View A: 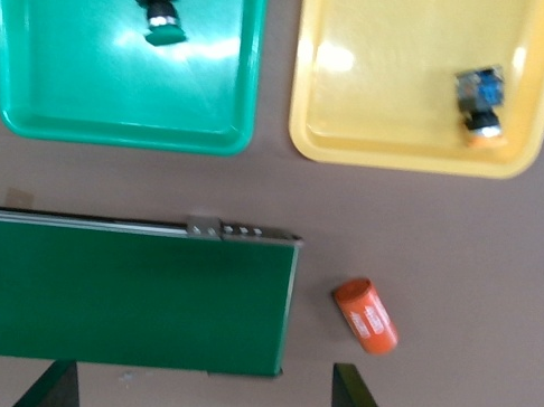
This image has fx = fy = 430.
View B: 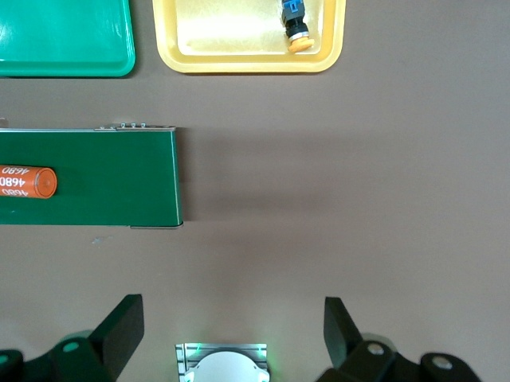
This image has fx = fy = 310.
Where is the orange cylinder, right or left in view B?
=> Left.
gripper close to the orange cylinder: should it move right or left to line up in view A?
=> Right.
